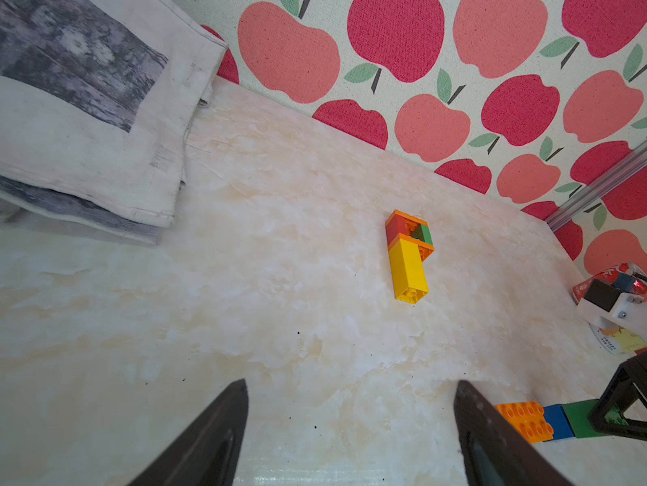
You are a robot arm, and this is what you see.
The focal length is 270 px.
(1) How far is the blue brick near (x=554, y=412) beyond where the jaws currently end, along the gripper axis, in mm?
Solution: Estimated 138 mm.
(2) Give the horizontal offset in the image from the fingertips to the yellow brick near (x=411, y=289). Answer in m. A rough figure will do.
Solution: Maybe 0.08 m to the right.
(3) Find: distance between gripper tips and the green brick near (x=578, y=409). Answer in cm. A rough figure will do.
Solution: My estimate: 35 cm.
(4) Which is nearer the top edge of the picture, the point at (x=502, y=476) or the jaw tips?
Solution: The jaw tips are closer to the top edge than the point at (x=502, y=476).
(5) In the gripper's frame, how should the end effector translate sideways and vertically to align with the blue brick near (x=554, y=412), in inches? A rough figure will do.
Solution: It's 10 in to the right and 9 in down in the gripper's frame.
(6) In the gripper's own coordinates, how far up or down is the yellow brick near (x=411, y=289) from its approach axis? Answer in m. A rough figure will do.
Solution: Shift 0.13 m down.
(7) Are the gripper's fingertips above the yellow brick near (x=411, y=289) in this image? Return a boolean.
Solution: False.
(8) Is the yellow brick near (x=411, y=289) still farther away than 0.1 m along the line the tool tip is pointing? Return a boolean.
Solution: True
